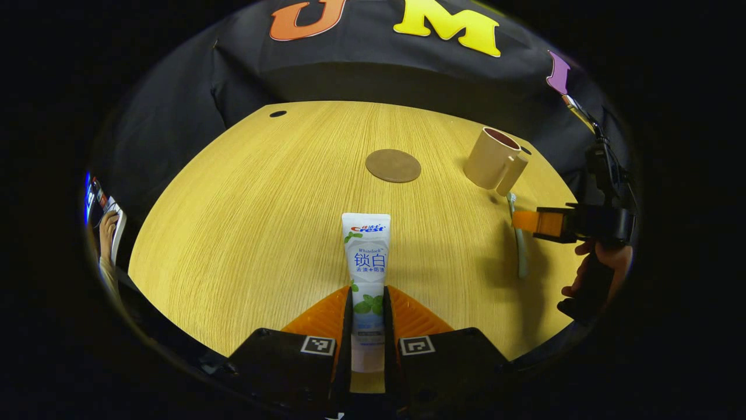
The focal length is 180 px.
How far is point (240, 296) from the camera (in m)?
0.133
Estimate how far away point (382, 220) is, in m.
0.143
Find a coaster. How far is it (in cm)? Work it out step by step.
Location: (393, 165)
Edges: (365, 160), (420, 171)
Size in pixels = √((420 − 365)² + (171 − 160)²) = 56 px
True size ≈ 8.7 cm
Distance = focal length × true size / size in pixels = 180 × 8.7 / 56 = 28.0 cm
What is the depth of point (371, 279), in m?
0.122
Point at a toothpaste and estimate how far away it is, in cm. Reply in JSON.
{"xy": [366, 274], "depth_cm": 12.3}
